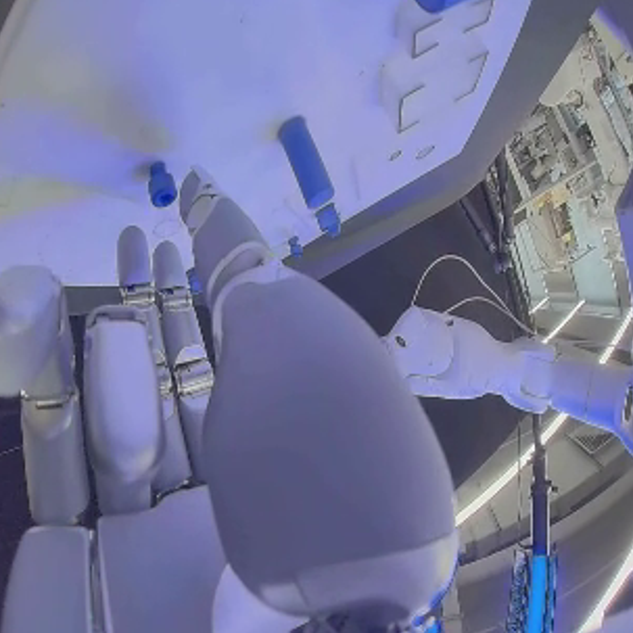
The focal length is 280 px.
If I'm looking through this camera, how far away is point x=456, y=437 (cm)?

101.2

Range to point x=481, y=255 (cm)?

79.5

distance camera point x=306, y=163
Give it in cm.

13.5

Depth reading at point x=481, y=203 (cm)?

76.5

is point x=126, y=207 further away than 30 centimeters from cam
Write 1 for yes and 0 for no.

0

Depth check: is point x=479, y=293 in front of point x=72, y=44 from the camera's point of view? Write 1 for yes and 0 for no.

0

